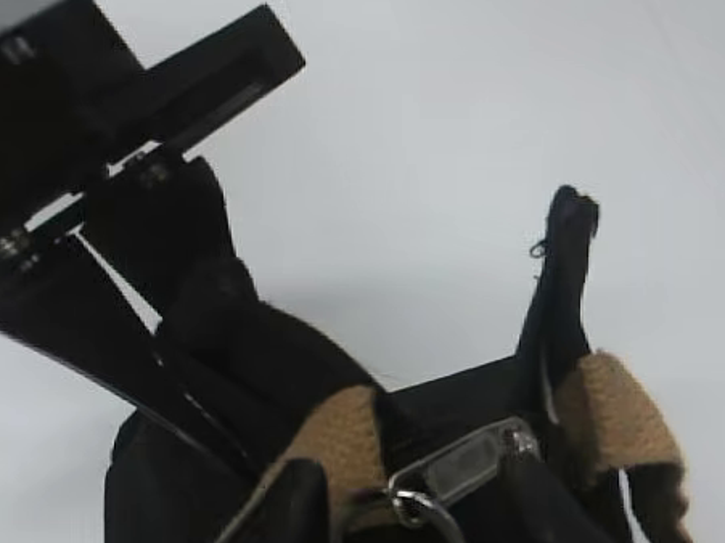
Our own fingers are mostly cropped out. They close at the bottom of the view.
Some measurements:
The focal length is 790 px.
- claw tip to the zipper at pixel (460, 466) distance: 2.2 cm
